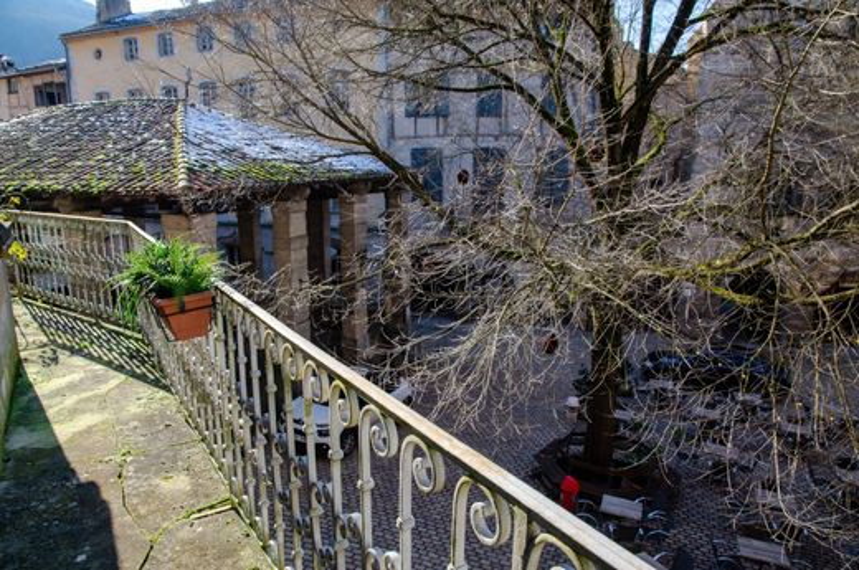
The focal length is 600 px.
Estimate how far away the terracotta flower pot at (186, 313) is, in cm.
286.7
